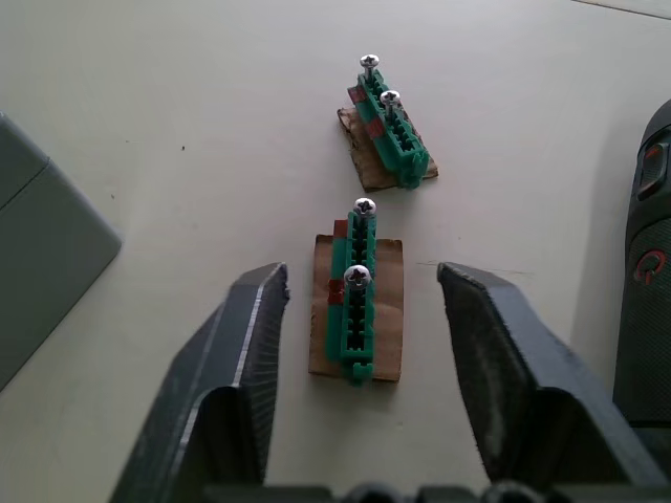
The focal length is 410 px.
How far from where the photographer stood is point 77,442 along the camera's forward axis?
104 mm

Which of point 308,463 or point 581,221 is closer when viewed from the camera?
point 308,463

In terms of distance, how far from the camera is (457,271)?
0.09 metres

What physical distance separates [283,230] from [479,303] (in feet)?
0.24

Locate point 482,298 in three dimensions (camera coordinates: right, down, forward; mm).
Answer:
(27, 9, 74)

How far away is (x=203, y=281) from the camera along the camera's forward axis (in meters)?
0.12

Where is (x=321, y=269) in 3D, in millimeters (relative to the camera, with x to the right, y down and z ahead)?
(-4, 7, 123)

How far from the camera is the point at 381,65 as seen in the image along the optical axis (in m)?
0.16

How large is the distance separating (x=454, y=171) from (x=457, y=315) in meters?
0.07

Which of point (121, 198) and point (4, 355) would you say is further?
point (121, 198)

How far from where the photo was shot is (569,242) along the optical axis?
0.12 m

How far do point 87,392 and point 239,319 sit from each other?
7.0 cm

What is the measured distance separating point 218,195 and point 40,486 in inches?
3.64

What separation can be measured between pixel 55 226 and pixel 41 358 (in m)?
0.04

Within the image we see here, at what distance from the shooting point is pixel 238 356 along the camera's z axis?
0.207ft

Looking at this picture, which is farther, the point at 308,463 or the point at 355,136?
the point at 355,136

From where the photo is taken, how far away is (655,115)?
0.433 feet

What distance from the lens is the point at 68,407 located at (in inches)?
4.26

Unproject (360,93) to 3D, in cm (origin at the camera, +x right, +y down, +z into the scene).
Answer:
(0.9, -5.7, 14.9)

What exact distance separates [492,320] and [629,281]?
68mm

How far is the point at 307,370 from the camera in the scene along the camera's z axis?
4.34 inches
